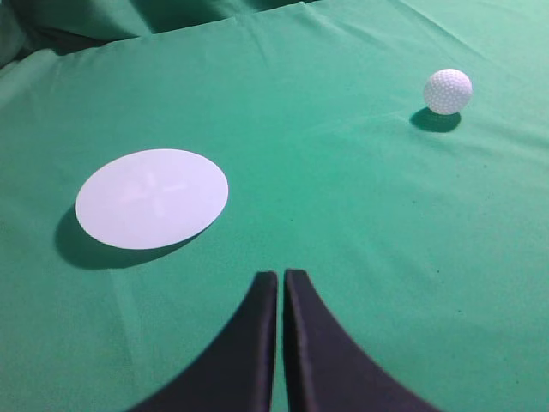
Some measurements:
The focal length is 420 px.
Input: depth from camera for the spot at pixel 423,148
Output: Judging by eye, the spot at pixel 423,148 is 14.1 inches from the camera.
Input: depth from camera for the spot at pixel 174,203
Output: Judging by eye, the spot at pixel 174,203 is 13.2 inches from the camera.
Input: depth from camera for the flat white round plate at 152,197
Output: Judging by eye, the flat white round plate at 152,197 is 13.5 inches from the camera.
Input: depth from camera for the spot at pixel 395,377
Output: Judging by eye, the spot at pixel 395,377 is 8.7 inches from the camera.
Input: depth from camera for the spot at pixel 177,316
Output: Judging by eye, the spot at pixel 177,316 is 10.4 inches from the camera.
